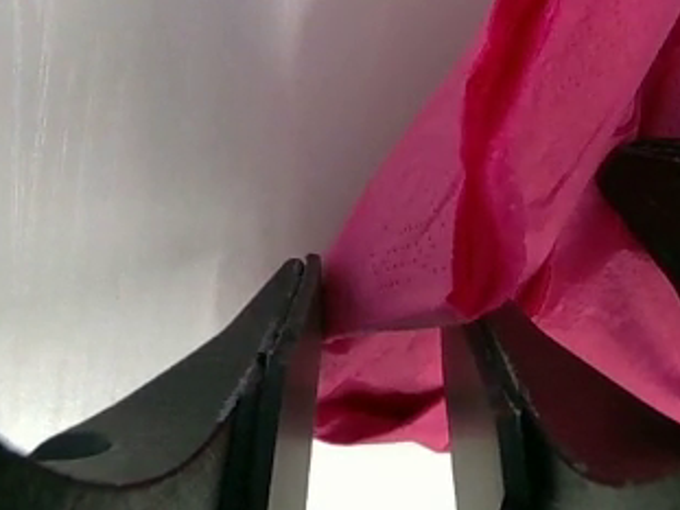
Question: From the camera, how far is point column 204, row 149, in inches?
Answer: Depth: 5.9 inches.

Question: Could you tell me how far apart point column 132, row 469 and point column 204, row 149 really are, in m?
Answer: It comes to 0.089 metres.

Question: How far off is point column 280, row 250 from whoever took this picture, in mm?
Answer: 165 millimetres or so.

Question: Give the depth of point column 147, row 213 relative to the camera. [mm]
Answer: It's 153 millimetres away.

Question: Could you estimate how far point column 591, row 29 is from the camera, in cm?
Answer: 12.1 centimetres.

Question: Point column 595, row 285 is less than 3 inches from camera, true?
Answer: no

